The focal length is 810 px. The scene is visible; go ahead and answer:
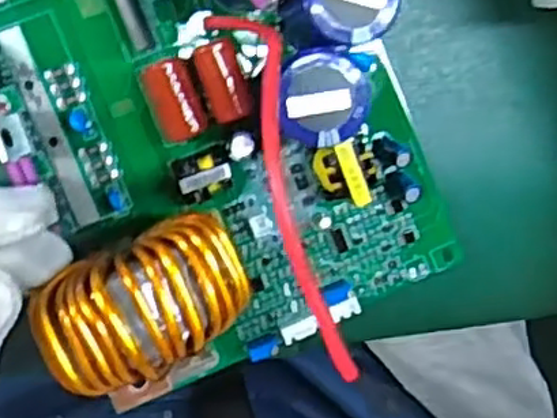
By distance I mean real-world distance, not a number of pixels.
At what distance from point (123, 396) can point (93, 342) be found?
0.069 meters

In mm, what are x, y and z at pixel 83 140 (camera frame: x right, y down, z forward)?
(-67, -24, 281)

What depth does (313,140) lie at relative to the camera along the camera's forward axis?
24.2 centimetres

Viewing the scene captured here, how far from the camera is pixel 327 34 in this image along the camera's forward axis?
0.240 m

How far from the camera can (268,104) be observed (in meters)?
0.226

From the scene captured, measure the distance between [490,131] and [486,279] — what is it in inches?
2.42

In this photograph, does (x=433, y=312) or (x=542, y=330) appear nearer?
(x=433, y=312)

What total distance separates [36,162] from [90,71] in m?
0.037

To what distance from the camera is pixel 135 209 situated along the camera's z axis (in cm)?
28.8

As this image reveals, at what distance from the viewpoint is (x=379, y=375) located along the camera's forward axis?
0.454 meters

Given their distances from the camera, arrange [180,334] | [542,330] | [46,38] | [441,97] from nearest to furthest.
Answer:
[180,334]
[46,38]
[441,97]
[542,330]

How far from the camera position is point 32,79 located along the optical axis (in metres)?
0.277

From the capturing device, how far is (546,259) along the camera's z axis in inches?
12.93

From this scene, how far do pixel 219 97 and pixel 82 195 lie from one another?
0.061m

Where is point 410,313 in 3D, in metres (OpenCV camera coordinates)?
(0.052, 0.041, 0.327)

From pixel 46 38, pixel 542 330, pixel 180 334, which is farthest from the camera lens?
pixel 542 330

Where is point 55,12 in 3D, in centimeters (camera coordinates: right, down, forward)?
(-7.7, -6.7, 27.5)

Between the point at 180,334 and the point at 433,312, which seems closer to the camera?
the point at 180,334

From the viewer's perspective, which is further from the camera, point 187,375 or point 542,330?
point 542,330

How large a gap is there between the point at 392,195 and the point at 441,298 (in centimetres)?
5.5

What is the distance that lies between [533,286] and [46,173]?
19.7 centimetres

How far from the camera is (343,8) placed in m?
0.239

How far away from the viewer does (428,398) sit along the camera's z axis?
0.480m
